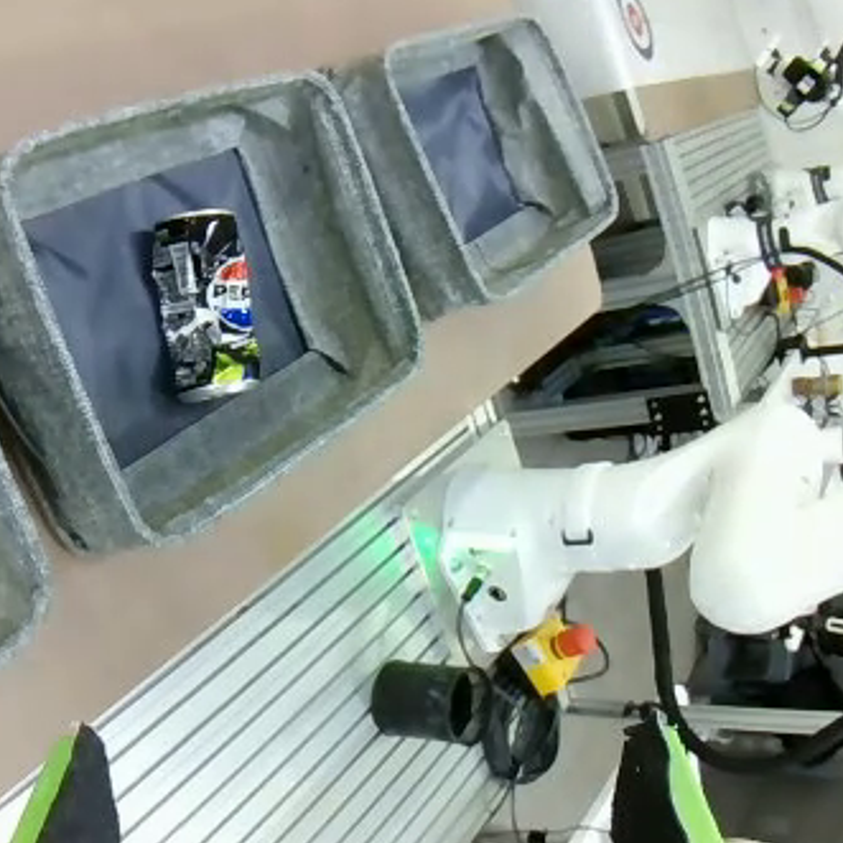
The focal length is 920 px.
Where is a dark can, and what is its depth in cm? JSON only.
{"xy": [197, 261], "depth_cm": 53.6}
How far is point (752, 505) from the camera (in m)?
0.76
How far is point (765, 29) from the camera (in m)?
2.91
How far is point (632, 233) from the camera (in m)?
1.90
